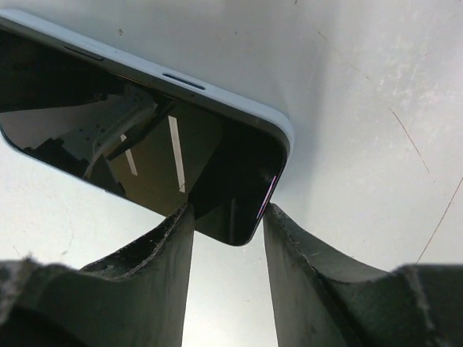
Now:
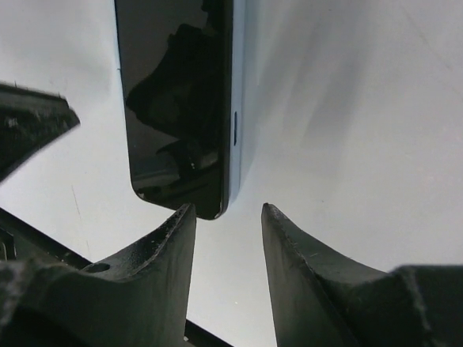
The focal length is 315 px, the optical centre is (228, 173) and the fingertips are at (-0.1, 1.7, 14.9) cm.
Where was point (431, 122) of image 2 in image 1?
[363, 134]
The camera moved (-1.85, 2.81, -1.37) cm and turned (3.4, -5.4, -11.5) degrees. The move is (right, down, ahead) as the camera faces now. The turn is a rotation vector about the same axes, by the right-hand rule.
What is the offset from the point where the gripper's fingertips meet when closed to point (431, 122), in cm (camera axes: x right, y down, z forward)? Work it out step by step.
Match in image 1: (363, 134)
Lens distortion: small
Without the rotation = (363, 134) rotated by (-3.4, 5.4, 11.5) degrees = (403, 183)
Parallax in y = 183 - 122 = 61 px
Pixels from centre = 183 - 173 = 10 px
Depth = (focal length × move down - pixels from centre × move ahead) / parallax = (315 × 2.81 - 10 × (-1.37)) / 61 = (885.15 - (-13.7)) / 61 = 898.85 / 61 = 14.7 cm
Right of the camera = (x - centre x) × depth / focal length = (431 - 228) × 14.7 / 315 = 9.5 cm
Down from the camera = (y - centre y) × depth / focal length = (122 - 173) × 14.7 / 315 = -2.4 cm
From the fingertips = (right, down, depth) - fingertips = (9.5, -2.4, 14.7) - (-0.1, 1.7, 14.9) = (9.6, -4.1, -0.2) cm
Would the fingertips close on that exact spot? no
